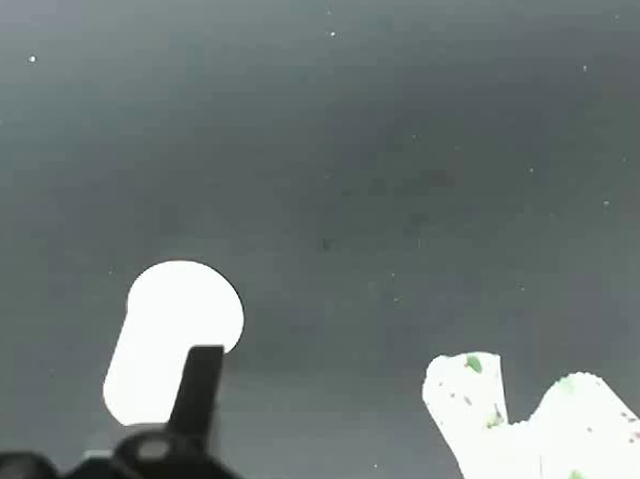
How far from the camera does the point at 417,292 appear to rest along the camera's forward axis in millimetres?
586

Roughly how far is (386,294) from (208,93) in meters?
0.194

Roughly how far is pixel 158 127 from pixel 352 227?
0.151 m

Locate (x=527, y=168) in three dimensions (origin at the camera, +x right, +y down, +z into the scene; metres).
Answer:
(0.139, -0.047, 0.541)

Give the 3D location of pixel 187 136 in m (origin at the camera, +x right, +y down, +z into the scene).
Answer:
(-0.091, -0.070, 0.545)

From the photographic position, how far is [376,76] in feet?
1.706

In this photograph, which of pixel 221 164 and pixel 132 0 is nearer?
pixel 132 0

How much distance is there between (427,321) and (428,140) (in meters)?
0.142

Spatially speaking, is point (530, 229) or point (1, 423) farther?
point (1, 423)

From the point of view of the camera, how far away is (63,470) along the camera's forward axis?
2.261 ft

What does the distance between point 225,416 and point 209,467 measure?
0.554m

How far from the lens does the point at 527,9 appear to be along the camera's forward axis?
1.632ft

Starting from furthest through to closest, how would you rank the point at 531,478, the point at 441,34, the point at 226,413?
the point at 226,413
the point at 441,34
the point at 531,478

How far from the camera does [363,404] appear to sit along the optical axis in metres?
0.634

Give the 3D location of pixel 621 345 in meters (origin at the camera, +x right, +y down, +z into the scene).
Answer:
(0.223, 0.079, 0.595)

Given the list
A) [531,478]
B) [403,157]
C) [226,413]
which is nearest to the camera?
[531,478]

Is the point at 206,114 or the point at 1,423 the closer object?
the point at 206,114

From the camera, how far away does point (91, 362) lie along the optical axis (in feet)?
2.080

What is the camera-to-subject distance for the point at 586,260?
0.567 m

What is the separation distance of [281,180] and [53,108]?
16.2 cm

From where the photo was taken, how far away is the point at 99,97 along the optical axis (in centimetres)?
53.8

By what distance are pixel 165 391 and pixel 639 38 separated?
0.367 meters

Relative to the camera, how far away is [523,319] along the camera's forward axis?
1.939 feet
